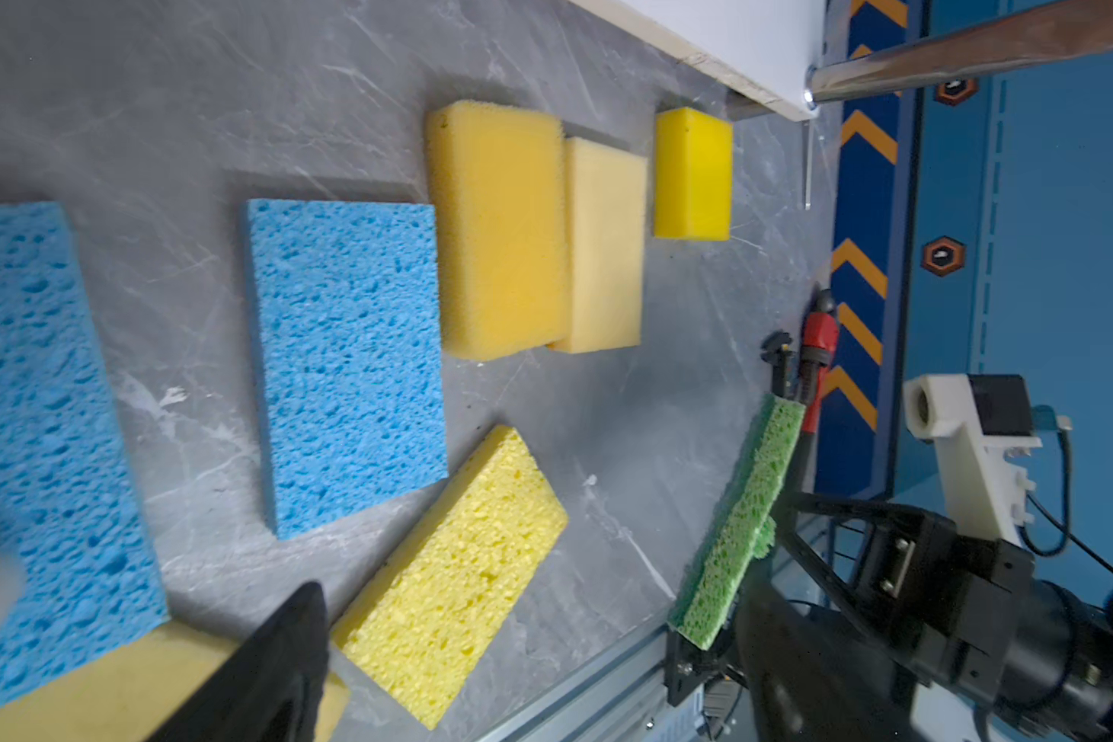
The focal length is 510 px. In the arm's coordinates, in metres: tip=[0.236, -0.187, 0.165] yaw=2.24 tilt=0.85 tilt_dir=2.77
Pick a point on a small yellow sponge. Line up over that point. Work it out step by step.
Small yellow sponge: pixel (419, 623)
Spot straight below the gripper: (272, 446)
Error right in the picture ≈ 0.061 m
Error up in the picture ≈ -0.093 m
Picture right, in the arm's axes = (cos(yaw), sin(yaw)) = (cos(2.24), sin(2.24)) = (-0.620, 0.784)
Picture up, in the arm's axes = (-sin(yaw), cos(yaw)) = (-0.784, -0.620)
Move = error right × picture right + error up × picture up = 0.061 × (-0.620, 0.784) + (-0.093) × (-0.784, -0.620) = (0.035, 0.105) m
New position = tip + move = (0.236, -0.187) + (0.035, 0.105) = (0.271, -0.082) m
Length of the move = √(0.035² + 0.105²) = 0.111 m
Lined up already (within 0.02 m)? 0.111 ≥ 0.02, so no
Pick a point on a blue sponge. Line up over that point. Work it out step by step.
Blue sponge: pixel (343, 261)
Spot straight below the gripper: (272, 446)
Error right in the picture ≈ 0.028 m
Error up in the picture ≈ 0.064 m
Picture right, in the arm's axes = (cos(yaw), sin(yaw)) = (cos(2.24), sin(2.24)) = (-0.620, 0.784)
Picture up, in the arm's axes = (-sin(yaw), cos(yaw)) = (-0.784, -0.620)
Move = error right × picture right + error up × picture up = 0.028 × (-0.620, 0.784) + 0.064 × (-0.784, -0.620) = (-0.068, -0.018) m
New position = tip + move = (0.236, -0.187) + (-0.068, -0.018) = (0.168, -0.205) m
Length of the move = √((-0.068)² + (-0.018)²) = 0.070 m
Lined up already (within 0.02 m)? 0.070 ≥ 0.02, so no
